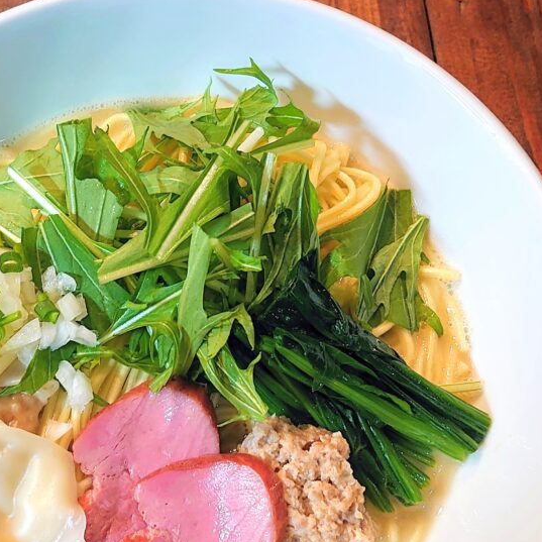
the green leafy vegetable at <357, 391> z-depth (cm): 29.8
